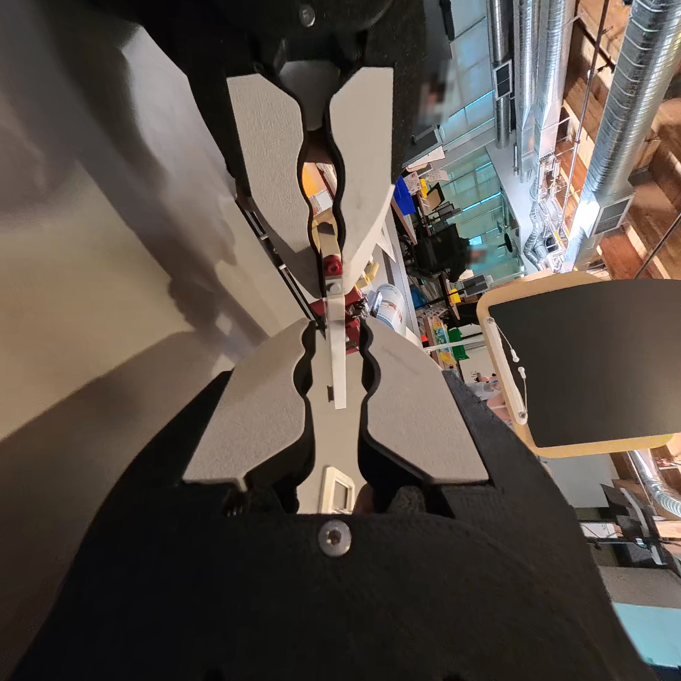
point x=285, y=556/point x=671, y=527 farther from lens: point x=671, y=527
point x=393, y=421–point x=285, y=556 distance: 0.04 m
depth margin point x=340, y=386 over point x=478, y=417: 0.07 m
